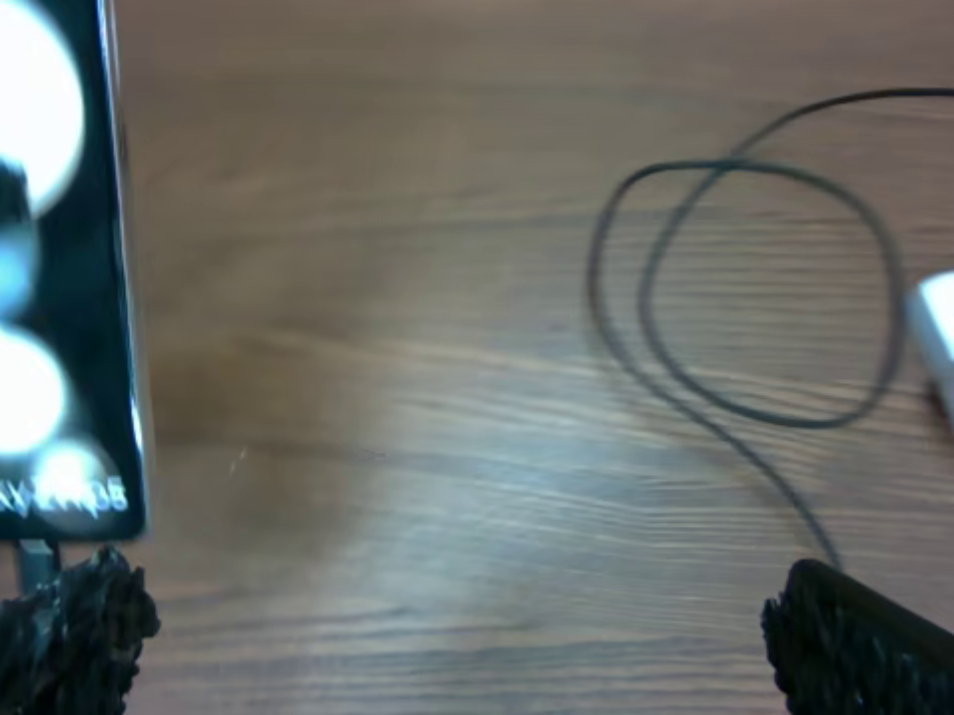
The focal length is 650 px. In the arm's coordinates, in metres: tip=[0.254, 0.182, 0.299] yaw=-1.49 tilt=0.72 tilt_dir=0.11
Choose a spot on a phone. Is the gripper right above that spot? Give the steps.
Phone: at (2, 304)
Going straight down, the gripper lands at: (483, 559)
Error right in the picture ≈ -0.124 m
Error up in the picture ≈ 0.066 m
Picture right, in the arm's axes = (cos(yaw), sin(yaw)) = (cos(-1.49), sin(-1.49)) = (0.081, -0.997)
Picture up, in the arm's axes = (-sin(yaw), cos(yaw)) = (0.997, 0.081)
Move = error right * picture right + error up * picture up = -0.124 * (0.081, -0.997) + 0.066 * (0.997, 0.081) = (0.056, 0.129) m
Goal = tip + move = (0.254, 0.182) + (0.056, 0.129) = (0.310, 0.311) m
Distance to move = sqrt(0.056^2 + 0.129^2) = 0.141 m
Lined up (within 0.02 m)? 0.141 >= 0.02, so no
